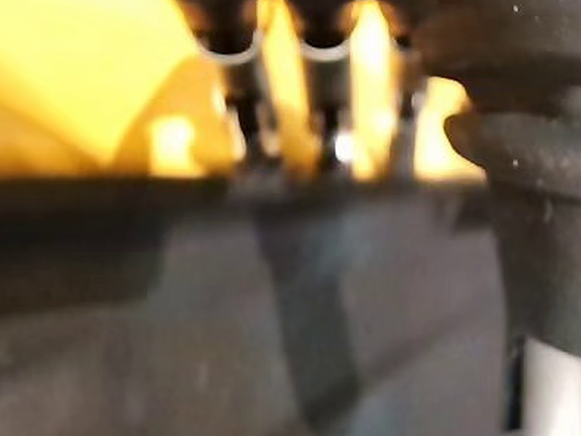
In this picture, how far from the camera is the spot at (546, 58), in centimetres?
about 4.0 centimetres
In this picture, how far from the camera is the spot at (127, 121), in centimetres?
about 17.4 centimetres
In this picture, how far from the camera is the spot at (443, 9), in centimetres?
about 5.1 centimetres
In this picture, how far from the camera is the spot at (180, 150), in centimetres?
about 17.8 centimetres
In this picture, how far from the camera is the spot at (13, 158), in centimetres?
about 15.7 centimetres
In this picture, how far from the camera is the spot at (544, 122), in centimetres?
about 4.4 centimetres
